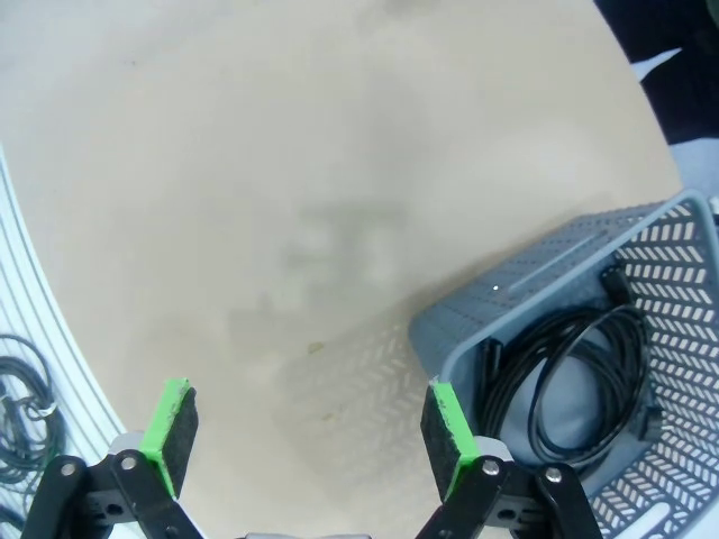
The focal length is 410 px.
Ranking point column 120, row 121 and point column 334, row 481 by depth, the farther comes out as point column 334, row 481.
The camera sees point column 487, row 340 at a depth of 31.3 centimeters.
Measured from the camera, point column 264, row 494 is 31.9 centimeters away.
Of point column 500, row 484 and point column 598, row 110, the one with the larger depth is point column 598, row 110.
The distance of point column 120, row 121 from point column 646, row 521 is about 59.7 centimeters.
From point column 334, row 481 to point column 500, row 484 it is 28.1 centimeters.
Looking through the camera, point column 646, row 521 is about 27.2 centimeters away.
